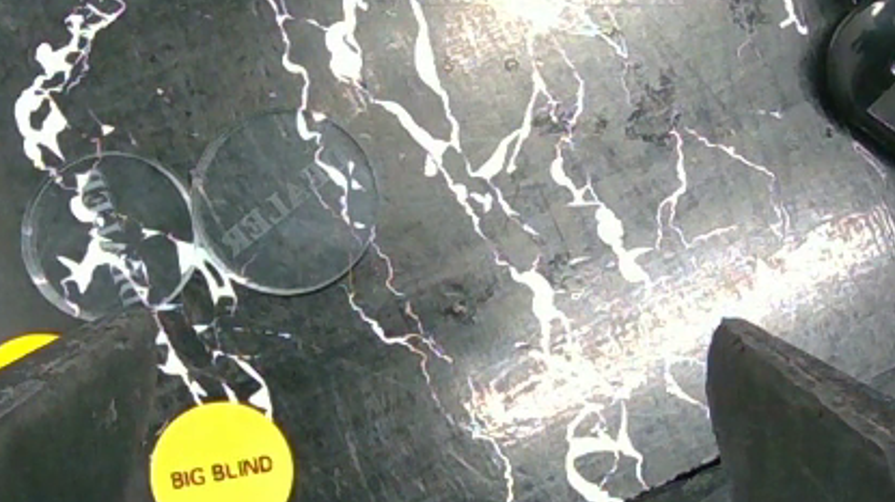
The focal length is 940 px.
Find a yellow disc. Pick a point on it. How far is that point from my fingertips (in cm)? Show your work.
Where the fingertips would meet: at (427, 335), depth ≈ 14.9 cm
Yellow disc: at (221, 464), depth ≈ 31.6 cm
Forward = object depth − fingertip depth = 31.6 − 14.9 = 16.7 cm
Right of the fingertips ≈ -7.3 cm
Down from the fingertips ≈ 6.4 cm
Straight-line distance = √(forward² + right² + down²) = √(16.7² + (-7.3)² + 6.4²) = 19.3 cm
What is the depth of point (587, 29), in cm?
32.8
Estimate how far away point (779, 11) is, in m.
0.332
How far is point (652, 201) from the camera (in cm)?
32.9
